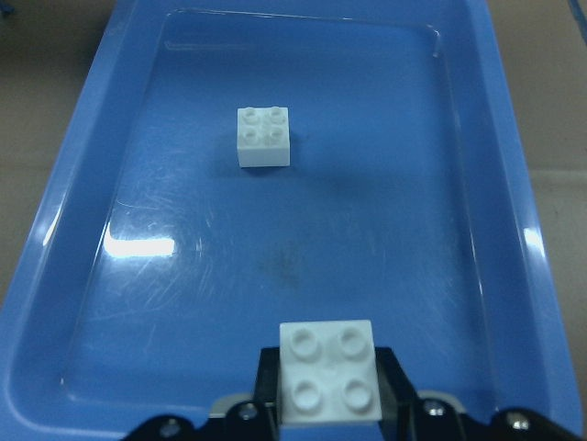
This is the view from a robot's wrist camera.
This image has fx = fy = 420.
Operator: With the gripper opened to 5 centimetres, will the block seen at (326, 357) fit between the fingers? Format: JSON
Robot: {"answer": true}
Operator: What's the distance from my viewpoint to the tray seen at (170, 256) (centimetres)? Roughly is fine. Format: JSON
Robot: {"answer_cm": 24}
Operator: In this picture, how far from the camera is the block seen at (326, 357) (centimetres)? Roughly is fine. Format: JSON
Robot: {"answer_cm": 14}
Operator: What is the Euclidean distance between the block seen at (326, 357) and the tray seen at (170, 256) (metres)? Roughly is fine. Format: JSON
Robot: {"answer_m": 0.13}
